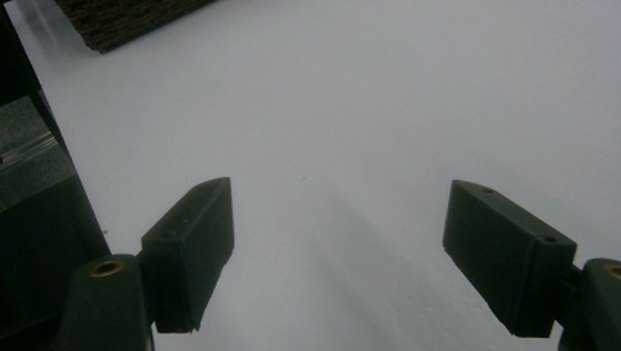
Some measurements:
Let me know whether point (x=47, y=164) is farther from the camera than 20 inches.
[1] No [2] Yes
[2] Yes
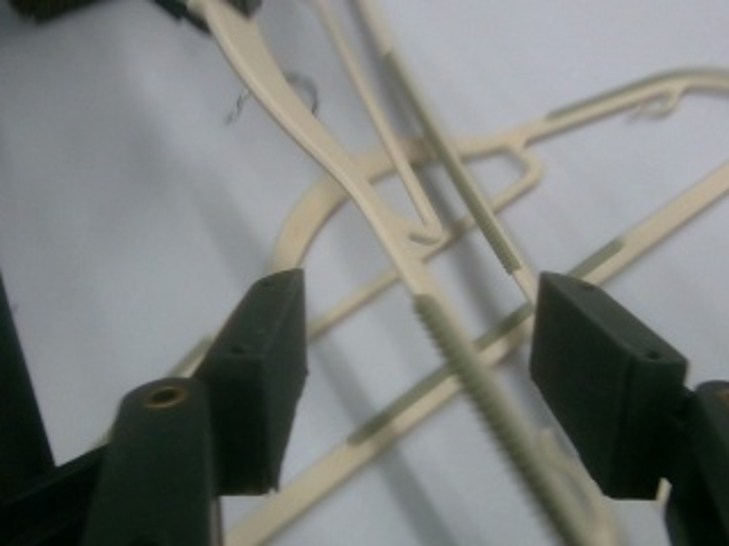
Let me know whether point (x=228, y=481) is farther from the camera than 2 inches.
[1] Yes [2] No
[1] Yes
